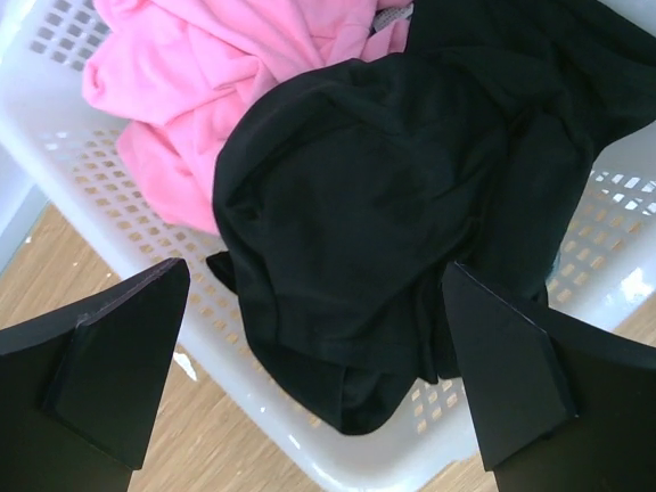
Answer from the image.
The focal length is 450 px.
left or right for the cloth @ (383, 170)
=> right
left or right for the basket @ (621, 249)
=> right
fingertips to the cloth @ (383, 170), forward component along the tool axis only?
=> 2.7 inches
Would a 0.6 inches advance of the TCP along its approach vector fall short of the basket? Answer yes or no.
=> yes
